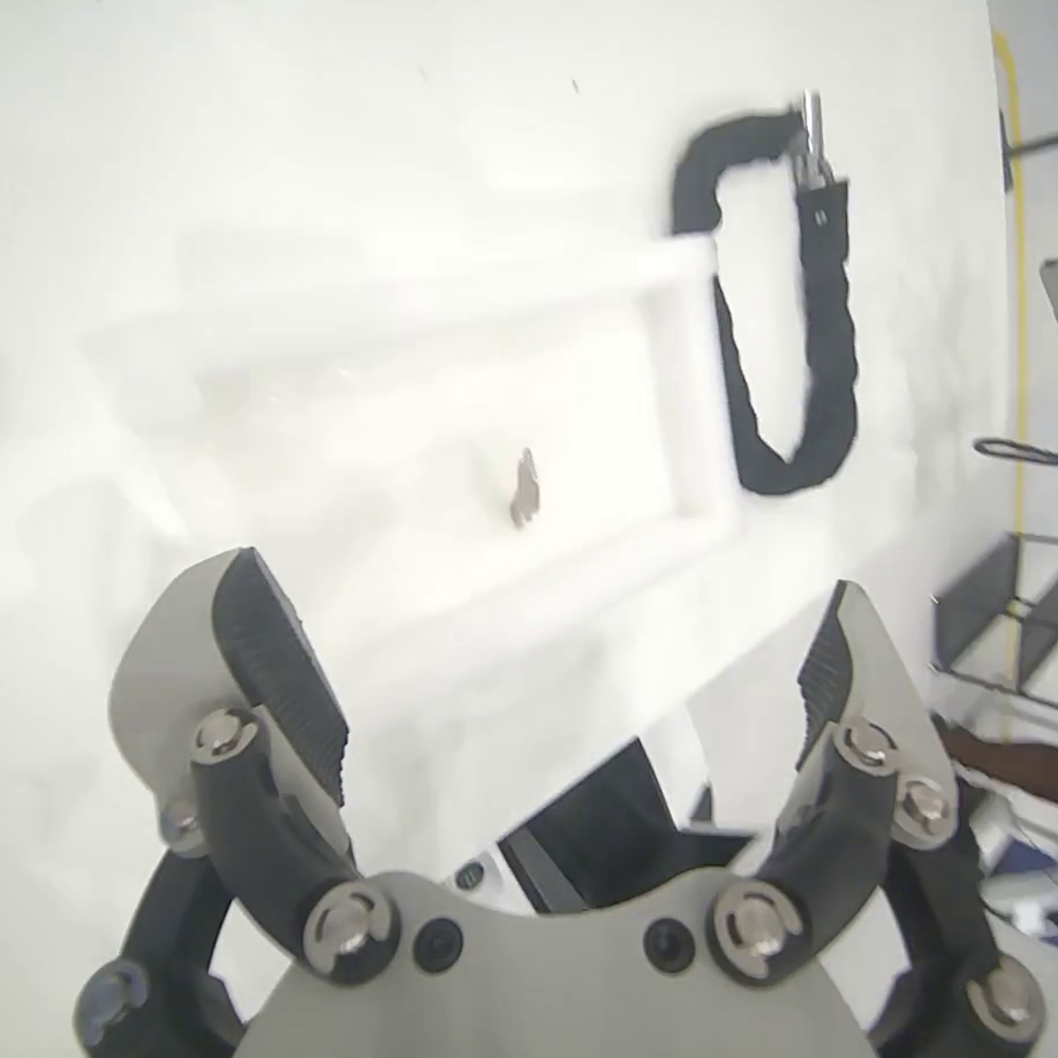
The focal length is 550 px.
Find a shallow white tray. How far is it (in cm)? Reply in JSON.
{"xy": [682, 320], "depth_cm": 28.7}
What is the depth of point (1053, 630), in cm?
229.1
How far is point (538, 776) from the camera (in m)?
0.319
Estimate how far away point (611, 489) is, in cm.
29.5
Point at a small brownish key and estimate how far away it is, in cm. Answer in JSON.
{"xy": [523, 491], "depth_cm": 26.2}
